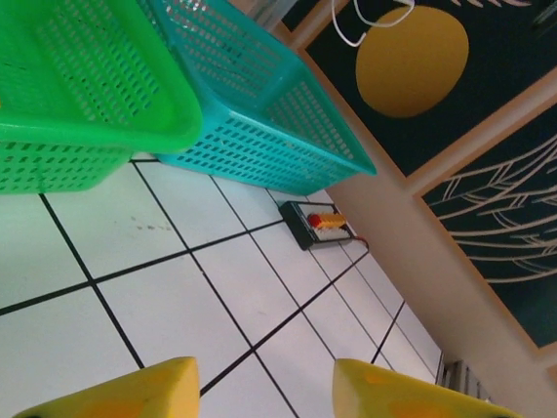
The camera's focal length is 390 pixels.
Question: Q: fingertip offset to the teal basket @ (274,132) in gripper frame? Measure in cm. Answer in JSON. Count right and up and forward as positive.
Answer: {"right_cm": 1.1, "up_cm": 0.2, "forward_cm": 28.5}

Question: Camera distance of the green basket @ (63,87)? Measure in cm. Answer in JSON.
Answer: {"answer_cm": 32.0}

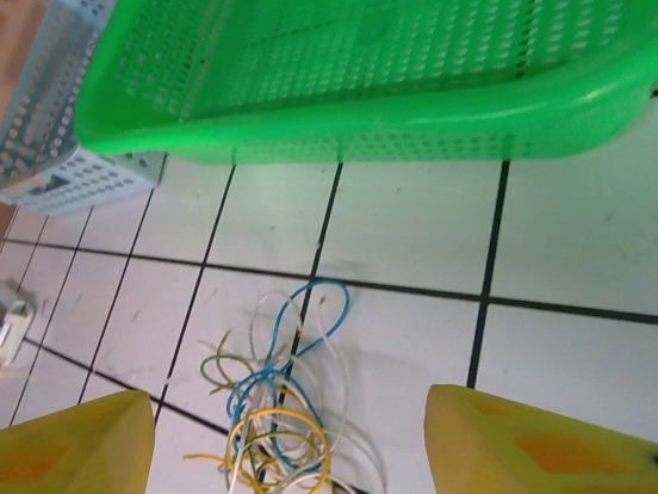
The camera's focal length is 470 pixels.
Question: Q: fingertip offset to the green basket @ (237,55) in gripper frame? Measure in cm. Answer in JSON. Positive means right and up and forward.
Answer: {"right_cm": -3.7, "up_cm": 3.3, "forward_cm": 36.9}

